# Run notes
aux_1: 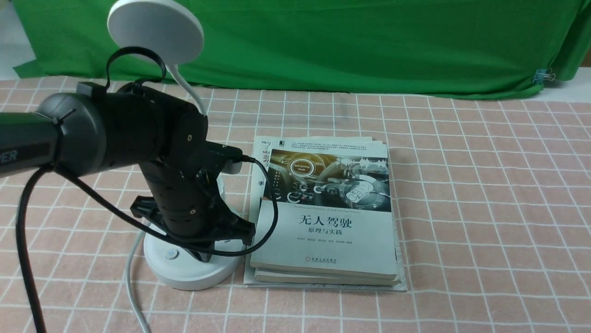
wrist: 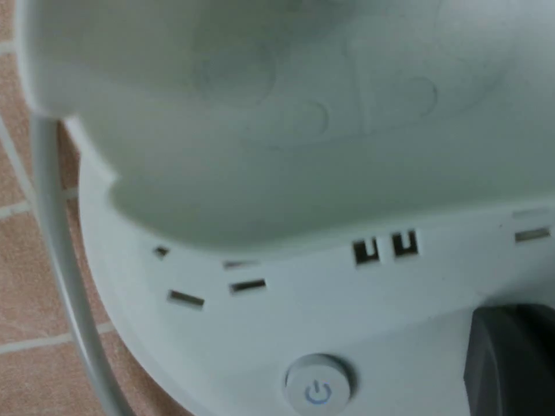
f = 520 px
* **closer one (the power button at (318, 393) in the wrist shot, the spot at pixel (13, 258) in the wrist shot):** The power button at (318, 393) in the wrist shot.
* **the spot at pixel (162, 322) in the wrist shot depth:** 12.3 centimeters.
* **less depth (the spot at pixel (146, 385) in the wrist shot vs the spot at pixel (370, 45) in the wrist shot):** The spot at pixel (370, 45) in the wrist shot.
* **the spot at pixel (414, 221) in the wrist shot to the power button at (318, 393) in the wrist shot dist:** 7.4 centimeters.
